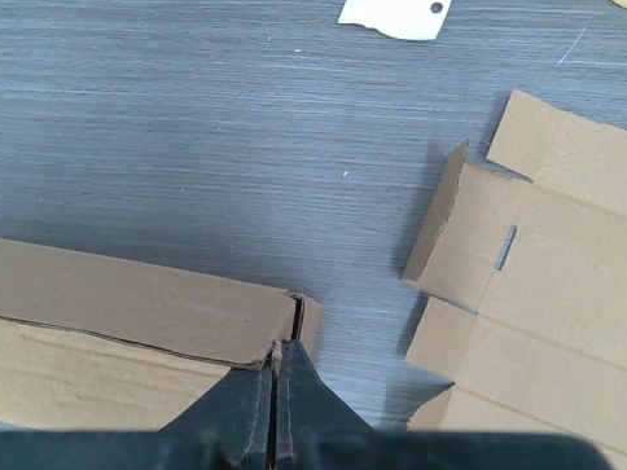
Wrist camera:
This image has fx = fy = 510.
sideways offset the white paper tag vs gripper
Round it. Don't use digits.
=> right by eight centimetres
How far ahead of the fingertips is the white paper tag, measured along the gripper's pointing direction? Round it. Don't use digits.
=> twenty-seven centimetres
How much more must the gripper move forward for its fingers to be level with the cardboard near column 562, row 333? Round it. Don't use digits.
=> ten centimetres
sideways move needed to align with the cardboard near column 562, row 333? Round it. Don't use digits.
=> right by eighteen centimetres
